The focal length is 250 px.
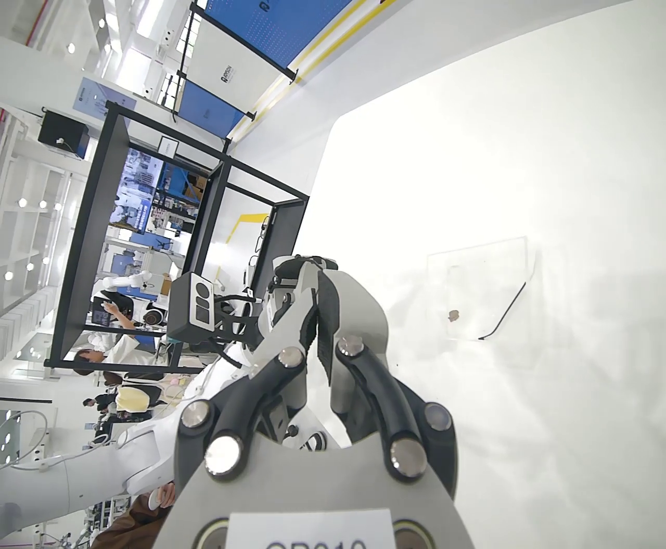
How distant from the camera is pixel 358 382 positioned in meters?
0.077

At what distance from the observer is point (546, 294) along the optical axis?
8.62 inches

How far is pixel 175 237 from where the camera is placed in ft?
11.936

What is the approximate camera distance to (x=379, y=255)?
39.4cm

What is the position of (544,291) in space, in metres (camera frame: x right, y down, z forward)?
(0.201, 0.025, 0.220)

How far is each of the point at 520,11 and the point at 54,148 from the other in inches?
171.49

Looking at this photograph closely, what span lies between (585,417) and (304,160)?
2.236 meters

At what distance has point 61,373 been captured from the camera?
3.279 meters

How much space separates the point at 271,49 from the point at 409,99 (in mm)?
2871

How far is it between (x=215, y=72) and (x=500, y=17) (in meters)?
3.219

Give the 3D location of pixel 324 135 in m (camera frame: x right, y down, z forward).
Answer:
(-0.017, -1.024, 1.974)

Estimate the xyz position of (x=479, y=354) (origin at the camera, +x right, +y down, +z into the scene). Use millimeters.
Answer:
(158, 93, 252)

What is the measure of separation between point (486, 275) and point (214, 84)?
412.5 cm

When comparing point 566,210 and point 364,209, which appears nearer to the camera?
point 566,210

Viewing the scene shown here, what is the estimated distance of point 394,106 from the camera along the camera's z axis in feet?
1.503

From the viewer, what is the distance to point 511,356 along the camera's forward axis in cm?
23.0

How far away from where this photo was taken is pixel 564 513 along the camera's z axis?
0.166 meters

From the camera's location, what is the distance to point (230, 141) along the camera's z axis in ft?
13.895

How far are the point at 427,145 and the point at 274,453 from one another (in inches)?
16.44

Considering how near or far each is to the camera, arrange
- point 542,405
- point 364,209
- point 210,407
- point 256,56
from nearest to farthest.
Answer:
point 210,407
point 542,405
point 364,209
point 256,56

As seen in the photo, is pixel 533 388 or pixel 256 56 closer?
pixel 533 388

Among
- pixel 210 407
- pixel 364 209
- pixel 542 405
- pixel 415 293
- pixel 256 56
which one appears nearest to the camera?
pixel 210 407

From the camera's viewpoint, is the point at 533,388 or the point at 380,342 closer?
the point at 380,342
